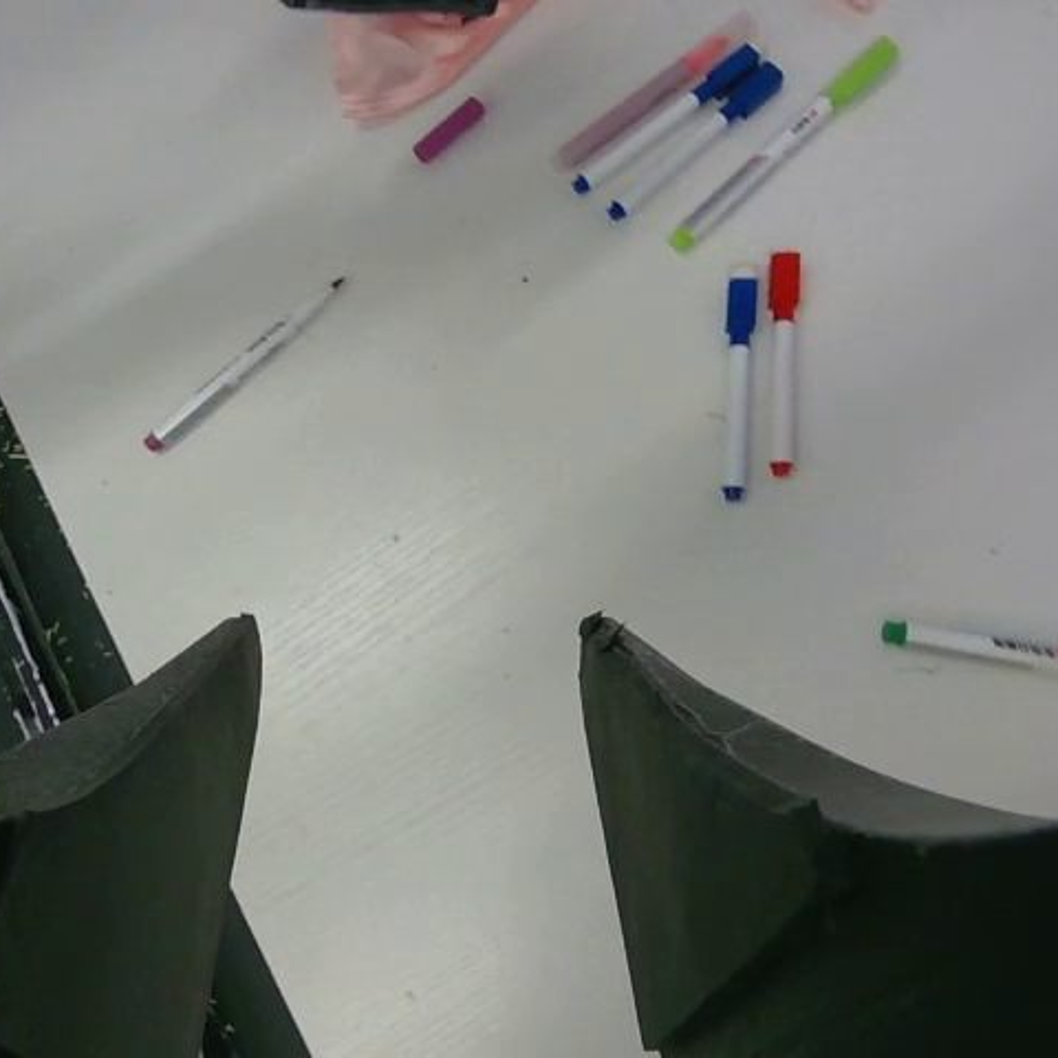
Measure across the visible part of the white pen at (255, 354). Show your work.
True span ≈ 13.5 cm
Opposite edges: (151, 448), (342, 278)
Span in the image = √((342 − 151)² + (448 − 278)²) = 256 px
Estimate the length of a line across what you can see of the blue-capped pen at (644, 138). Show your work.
True span ≈ 10.9 cm
Opposite edges: (576, 191), (758, 51)
Span in the image = √((758 − 576)² + (191 − 51)²) = 230 px
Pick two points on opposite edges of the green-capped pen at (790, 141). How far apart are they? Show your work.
True span ≈ 14.1 cm
Opposite edges: (677, 247), (895, 44)
Span in the image = √((895 − 677)² + (247 − 44)²) = 298 px
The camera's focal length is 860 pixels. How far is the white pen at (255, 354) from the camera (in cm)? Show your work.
Distance = focal length × true span ÷ span in the image = 860 × 13.5 ÷ 256 = 45.4 cm
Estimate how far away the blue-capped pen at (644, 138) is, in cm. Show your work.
Distance = focal length × true span ÷ span in the image = 860 × 10.9 ÷ 230 = 40.8 cm
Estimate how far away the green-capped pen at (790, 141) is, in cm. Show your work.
Distance = focal length × true span ÷ span in the image = 860 × 14.1 ÷ 298 = 40.7 cm
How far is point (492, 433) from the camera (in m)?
0.416
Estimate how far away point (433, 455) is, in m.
0.421
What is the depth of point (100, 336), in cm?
48.3
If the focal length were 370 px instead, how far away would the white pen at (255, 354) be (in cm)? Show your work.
Distance = focal length × true span ÷ span in the image = 370 × 13.5 ÷ 256 = 19.5 cm
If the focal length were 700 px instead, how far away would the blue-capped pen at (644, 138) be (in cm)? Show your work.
Distance = focal length × true span ÷ span in the image = 700 × 10.9 ÷ 230 = 33.2 cm
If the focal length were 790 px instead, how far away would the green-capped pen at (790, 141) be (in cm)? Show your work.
Distance = focal length × true span ÷ span in the image = 790 × 14.1 ÷ 298 = 37.4 cm
